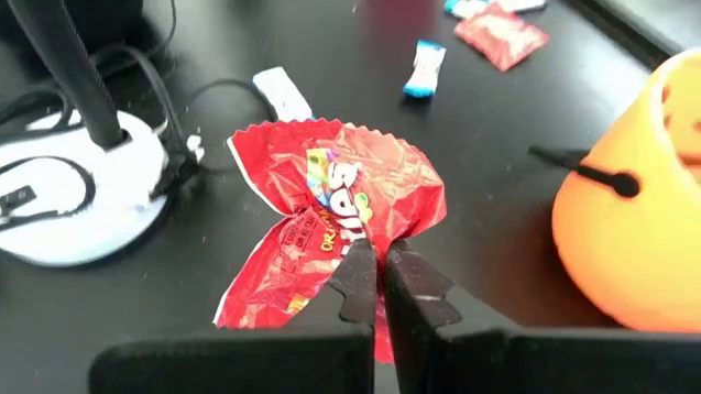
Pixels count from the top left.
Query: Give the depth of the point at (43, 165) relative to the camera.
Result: I'd estimate 25.3 cm.
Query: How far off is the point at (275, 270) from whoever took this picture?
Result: That's 10.7 cm.
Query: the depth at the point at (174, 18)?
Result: About 39.6 cm.
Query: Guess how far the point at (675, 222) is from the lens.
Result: 17.8 cm or so.
